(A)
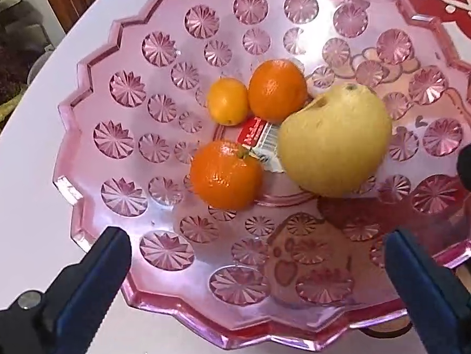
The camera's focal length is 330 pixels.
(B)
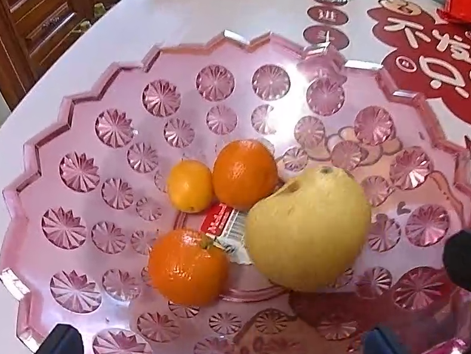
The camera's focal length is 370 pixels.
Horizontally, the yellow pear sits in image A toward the right.
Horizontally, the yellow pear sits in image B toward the right.
